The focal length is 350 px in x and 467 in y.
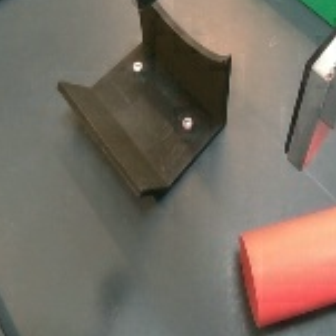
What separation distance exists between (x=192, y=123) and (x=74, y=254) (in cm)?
13.7

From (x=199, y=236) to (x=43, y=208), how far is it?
0.140 meters

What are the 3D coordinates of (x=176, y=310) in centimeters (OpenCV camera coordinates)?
(0.8, 8.4, 28.2)

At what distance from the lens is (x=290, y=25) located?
0.385 m

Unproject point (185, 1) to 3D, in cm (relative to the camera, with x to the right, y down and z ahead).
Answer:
(2.1, -15.2, 41.1)

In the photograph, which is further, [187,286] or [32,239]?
[32,239]

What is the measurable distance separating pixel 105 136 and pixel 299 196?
177 millimetres

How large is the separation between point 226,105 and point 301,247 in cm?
11.9

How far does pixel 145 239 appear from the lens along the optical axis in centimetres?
30.6

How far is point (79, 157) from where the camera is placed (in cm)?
34.1

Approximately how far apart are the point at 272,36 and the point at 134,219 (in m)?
0.218

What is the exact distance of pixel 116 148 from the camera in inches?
12.04

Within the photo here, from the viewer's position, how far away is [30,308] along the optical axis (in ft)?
0.963

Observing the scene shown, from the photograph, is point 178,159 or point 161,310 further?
point 178,159

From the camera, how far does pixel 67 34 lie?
1.323 ft

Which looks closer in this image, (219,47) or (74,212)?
(74,212)

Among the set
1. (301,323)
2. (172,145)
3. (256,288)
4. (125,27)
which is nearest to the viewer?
(256,288)

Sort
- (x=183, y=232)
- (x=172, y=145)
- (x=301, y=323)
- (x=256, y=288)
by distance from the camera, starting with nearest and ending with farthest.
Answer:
(x=256, y=288)
(x=301, y=323)
(x=183, y=232)
(x=172, y=145)

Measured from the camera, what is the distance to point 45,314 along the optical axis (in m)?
0.291

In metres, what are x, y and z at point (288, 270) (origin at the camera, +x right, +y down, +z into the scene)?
(0.086, 0.055, 0.247)

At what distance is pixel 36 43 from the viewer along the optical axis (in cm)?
40.2

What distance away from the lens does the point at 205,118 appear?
33.7 centimetres

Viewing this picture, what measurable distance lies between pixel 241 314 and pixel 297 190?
0.098 metres
